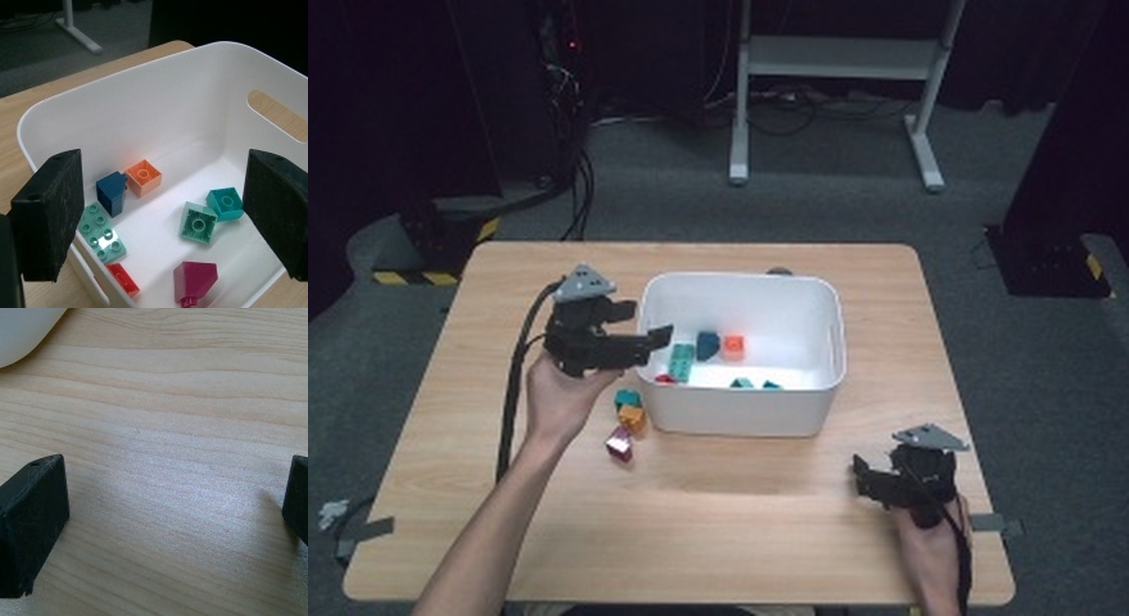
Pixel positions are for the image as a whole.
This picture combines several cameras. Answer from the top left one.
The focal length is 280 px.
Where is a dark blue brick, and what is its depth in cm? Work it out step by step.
Pixel: (113, 190)
Edge pixels: (108, 213), (113, 172)
Span in the image = √((113 − 108)² + (213 − 172)²) = 41 px
Actual span ≈ 4.4 cm
Depth = focal length × actual span ÷ span in the image = 280 × 4.4 ÷ 41 = 30.0 cm
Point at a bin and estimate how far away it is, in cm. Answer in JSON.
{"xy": [174, 109], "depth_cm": 32.2}
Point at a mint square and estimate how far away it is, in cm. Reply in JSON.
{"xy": [198, 222], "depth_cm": 29.7}
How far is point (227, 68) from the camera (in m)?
0.314
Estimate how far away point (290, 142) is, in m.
0.301
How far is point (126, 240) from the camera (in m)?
0.288
